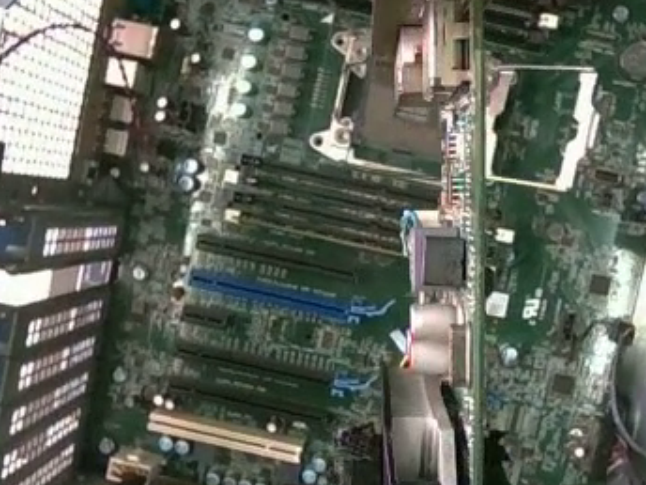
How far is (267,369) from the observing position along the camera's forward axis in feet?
1.356

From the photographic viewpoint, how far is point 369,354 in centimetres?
41.0

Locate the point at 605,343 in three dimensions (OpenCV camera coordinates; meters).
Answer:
(0.156, 0.056, 0.398)

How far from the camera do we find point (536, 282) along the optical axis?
399 mm

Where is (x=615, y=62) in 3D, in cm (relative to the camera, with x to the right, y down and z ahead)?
(15.9, -9.8, 39.1)

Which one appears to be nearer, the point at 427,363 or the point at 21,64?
the point at 427,363

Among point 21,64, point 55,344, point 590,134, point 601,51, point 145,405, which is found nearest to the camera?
point 21,64

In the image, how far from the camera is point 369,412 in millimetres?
410

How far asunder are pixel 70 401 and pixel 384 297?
0.572 feet

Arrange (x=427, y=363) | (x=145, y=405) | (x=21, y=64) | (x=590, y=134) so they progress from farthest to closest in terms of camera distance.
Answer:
1. (x=145, y=405)
2. (x=590, y=134)
3. (x=21, y=64)
4. (x=427, y=363)

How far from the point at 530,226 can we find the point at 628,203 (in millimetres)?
55

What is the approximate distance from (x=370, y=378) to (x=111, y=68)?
0.214 meters

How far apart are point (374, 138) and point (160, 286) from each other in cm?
14.5

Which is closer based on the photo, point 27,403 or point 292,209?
point 27,403

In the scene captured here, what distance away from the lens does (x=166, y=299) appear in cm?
42.0

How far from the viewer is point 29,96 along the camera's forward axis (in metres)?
0.329

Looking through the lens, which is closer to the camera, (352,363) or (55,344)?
(55,344)

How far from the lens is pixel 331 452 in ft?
1.357

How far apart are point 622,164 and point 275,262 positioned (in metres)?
0.197

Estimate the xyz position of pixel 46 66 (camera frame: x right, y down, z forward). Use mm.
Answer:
(-122, -78, 336)

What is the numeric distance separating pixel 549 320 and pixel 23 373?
26.5 cm

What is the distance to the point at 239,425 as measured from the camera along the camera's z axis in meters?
0.417

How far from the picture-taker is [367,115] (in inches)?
15.86
